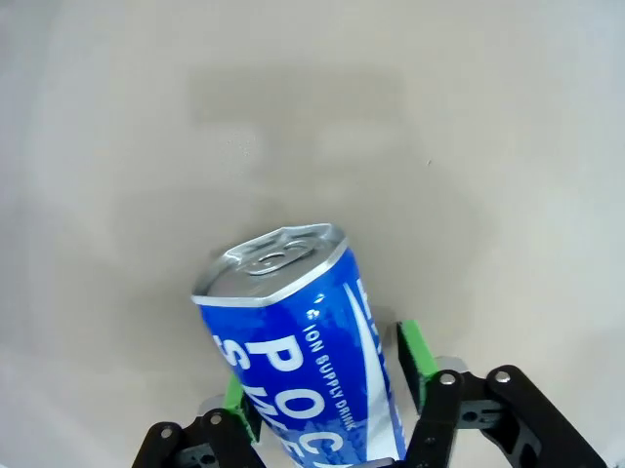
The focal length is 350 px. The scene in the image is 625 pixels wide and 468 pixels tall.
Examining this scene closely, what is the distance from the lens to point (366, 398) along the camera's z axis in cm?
10.6

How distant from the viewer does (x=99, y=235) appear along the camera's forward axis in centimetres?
13.0

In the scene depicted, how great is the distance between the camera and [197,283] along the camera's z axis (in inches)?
5.50

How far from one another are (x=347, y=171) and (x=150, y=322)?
0.110 metres

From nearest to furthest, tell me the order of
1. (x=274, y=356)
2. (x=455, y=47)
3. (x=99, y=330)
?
1. (x=274, y=356)
2. (x=455, y=47)
3. (x=99, y=330)

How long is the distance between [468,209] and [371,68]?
7.0cm

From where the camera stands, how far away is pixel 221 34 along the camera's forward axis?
10.6 centimetres

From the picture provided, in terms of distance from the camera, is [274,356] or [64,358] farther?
[64,358]

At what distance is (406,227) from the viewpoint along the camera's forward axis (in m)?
0.140

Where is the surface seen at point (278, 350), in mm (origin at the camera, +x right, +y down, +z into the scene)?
(-11, 26, 91)

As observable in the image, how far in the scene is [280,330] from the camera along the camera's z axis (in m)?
0.089

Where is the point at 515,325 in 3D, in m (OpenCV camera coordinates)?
(0.106, 0.040, 0.168)

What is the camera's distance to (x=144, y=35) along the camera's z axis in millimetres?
102

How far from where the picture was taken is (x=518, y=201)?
14.0 cm

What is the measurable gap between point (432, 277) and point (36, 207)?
0.596 ft

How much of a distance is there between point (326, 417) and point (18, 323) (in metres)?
0.170

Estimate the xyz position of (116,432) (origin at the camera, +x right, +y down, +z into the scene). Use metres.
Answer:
(-0.124, 0.111, 0.171)

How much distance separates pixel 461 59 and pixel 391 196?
0.063m

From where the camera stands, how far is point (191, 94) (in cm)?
11.3

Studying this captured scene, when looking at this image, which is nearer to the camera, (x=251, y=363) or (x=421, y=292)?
(x=251, y=363)

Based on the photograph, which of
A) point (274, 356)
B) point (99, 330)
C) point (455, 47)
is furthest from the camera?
point (99, 330)

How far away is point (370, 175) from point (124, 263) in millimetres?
109

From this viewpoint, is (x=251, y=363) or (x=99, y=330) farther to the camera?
(x=99, y=330)
